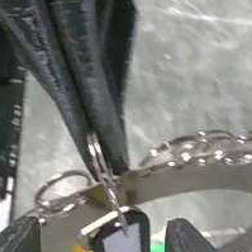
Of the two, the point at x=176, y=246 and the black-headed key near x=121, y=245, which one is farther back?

the black-headed key near x=121, y=245

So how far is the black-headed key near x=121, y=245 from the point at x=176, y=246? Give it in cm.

approx. 6.7cm

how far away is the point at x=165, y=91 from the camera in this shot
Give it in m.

approx. 0.427m

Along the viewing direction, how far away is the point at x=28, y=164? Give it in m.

approx. 0.417m

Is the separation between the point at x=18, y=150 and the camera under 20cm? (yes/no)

no

